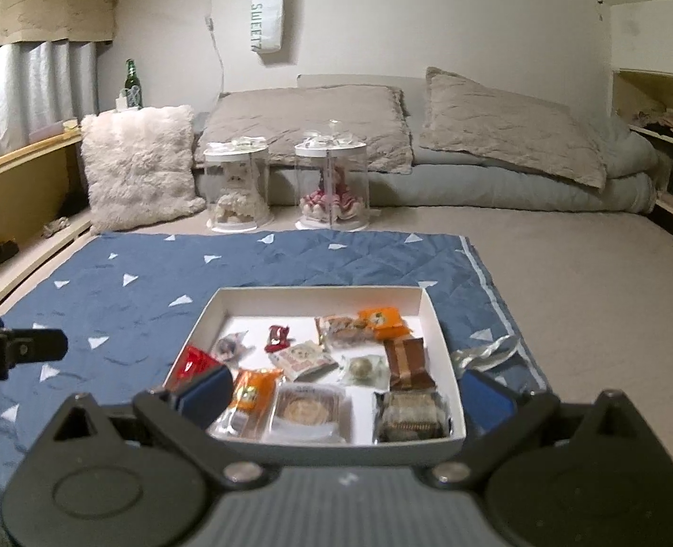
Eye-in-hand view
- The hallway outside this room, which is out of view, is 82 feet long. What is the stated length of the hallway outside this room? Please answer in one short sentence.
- The hallway is stated to be 82 feet long.
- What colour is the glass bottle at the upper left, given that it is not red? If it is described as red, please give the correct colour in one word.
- Green
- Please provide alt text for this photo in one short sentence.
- A robotic gripper faces an open tray of packaged snacks on a bed.
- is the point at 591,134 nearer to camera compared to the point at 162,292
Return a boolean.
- False
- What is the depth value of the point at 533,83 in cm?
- 118.0 cm.
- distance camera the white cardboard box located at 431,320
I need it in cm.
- 46.8 cm.
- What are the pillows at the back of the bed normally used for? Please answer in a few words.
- Supporting the head while resting
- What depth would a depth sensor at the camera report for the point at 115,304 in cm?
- 57.9 cm.
